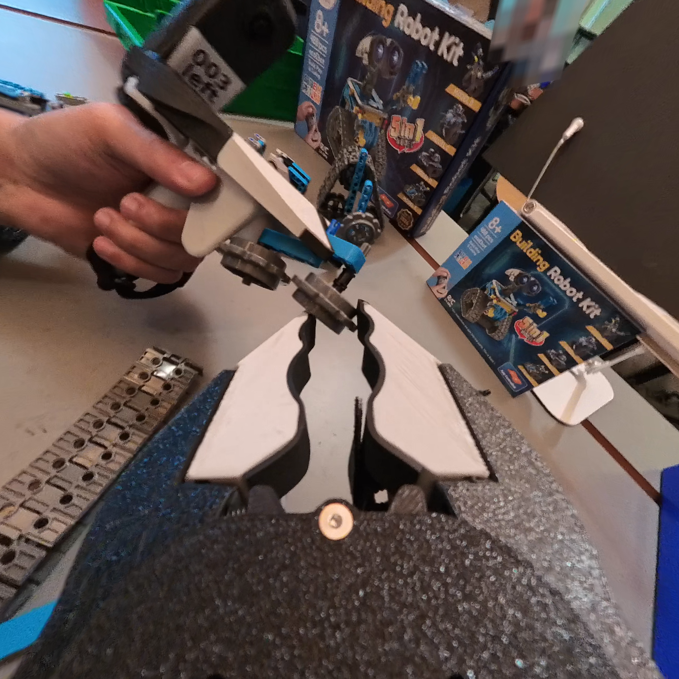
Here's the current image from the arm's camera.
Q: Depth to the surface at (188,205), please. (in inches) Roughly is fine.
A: Approximately 7 inches.
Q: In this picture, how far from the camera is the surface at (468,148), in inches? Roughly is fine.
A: Approximately 14 inches.
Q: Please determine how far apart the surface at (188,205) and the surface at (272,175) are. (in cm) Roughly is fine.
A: Approximately 7 centimetres.
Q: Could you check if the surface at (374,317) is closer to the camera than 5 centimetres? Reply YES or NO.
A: NO.
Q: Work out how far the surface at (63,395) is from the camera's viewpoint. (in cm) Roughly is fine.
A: Approximately 18 centimetres.
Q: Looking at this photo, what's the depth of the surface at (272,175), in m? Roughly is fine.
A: Approximately 0.13 metres.
